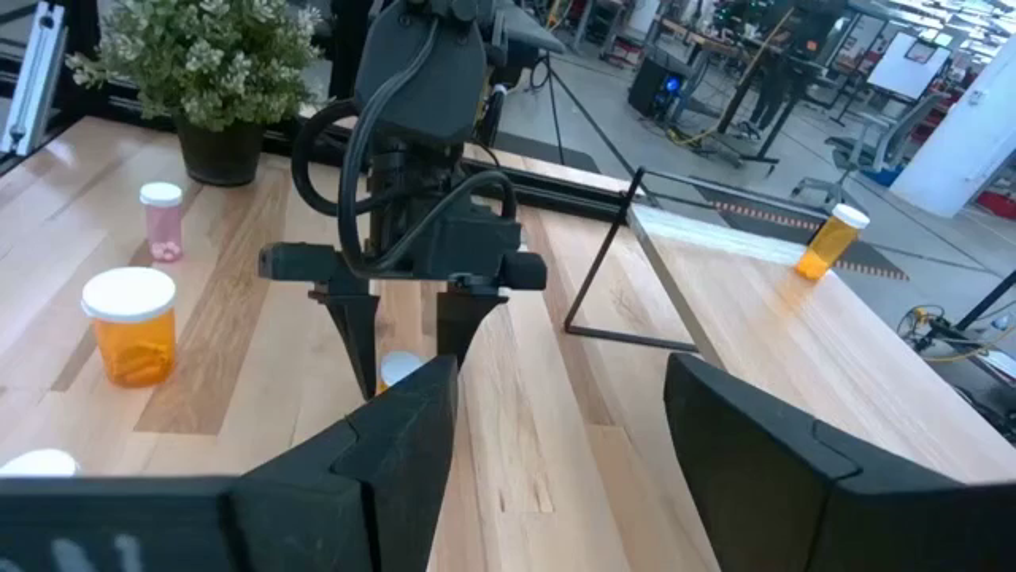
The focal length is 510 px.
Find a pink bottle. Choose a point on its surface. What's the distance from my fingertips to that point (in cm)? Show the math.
Where the fingertips would meet: at (564, 374), depth ≈ 10.9 cm
Pink bottle: at (161, 193), depth ≈ 39.1 cm
Forward = object depth - fingertip depth = 39.1 - 10.9 = 28.2 cm
Right of the fingertips ≈ -28.6 cm
Down from the fingertips ≈ -9.2 cm
Total distance = √(forward² + right² + down²) = √(28.2² + (-28.6)² + (-9.2)²) = 41.2 cm
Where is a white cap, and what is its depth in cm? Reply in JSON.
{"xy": [129, 294], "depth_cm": 29.7}
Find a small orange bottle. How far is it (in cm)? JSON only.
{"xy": [848, 221], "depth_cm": 39.6}
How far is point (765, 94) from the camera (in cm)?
446.5
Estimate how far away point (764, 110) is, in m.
4.523
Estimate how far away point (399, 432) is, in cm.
6.9
